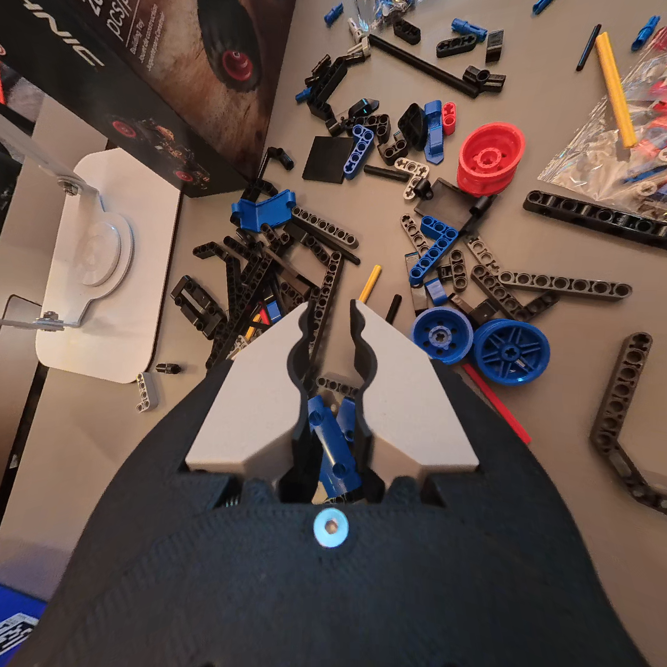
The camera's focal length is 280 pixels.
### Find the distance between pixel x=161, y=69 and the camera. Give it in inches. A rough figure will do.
It's about 6 in away.

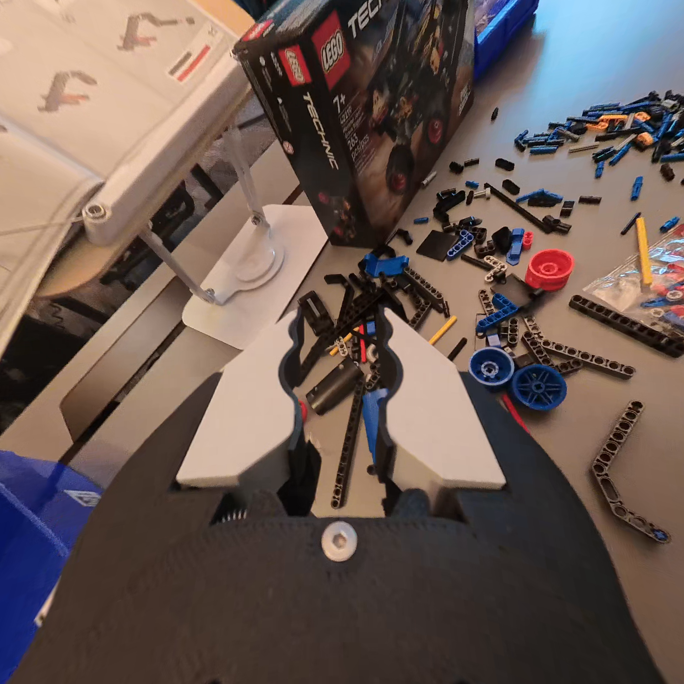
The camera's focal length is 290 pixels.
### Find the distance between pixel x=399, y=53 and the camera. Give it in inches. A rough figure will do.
It's about 10 in away.

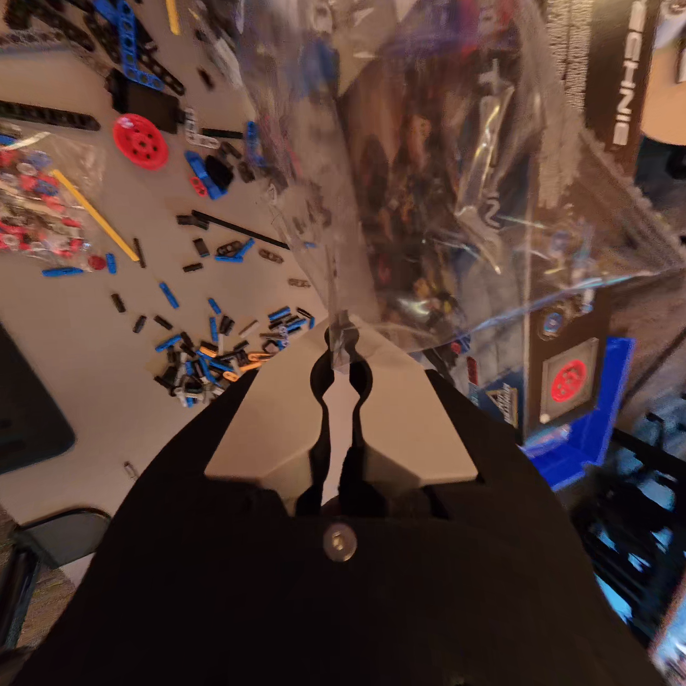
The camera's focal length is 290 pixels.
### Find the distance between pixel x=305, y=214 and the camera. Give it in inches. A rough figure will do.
It's about 9 in away.

